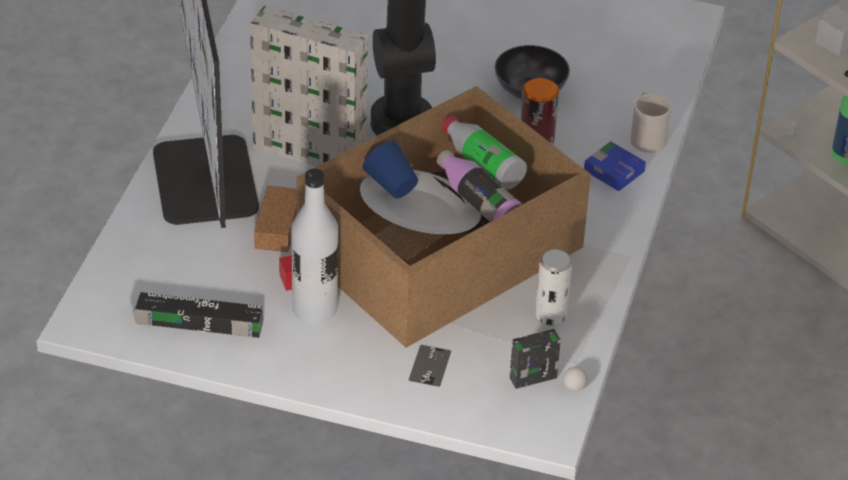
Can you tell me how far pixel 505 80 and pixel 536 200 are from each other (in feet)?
1.761

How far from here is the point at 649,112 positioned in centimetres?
420.2

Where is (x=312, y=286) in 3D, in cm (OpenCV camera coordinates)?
(-18.5, 7.7, 377.8)

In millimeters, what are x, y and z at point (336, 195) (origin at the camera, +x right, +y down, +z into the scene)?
(-151, -77, 3929)

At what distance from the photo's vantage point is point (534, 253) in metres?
3.900

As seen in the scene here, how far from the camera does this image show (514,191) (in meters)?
4.067

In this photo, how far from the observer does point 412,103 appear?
4149mm

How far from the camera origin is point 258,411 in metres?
4.594

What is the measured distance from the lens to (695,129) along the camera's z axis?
527.9cm

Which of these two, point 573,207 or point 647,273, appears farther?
point 647,273

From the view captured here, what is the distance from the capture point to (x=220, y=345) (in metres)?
3.793

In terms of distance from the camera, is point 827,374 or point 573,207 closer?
point 573,207

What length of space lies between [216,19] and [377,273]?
1.902 metres

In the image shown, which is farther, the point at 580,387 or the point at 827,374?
the point at 827,374

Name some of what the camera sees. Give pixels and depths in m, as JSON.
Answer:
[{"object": "bottle", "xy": [477, 187], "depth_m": 3.873}, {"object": "box", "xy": [199, 314], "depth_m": 3.795}]

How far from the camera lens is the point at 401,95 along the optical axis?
162.59 inches

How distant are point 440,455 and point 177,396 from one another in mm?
551

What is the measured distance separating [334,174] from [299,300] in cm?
23.4
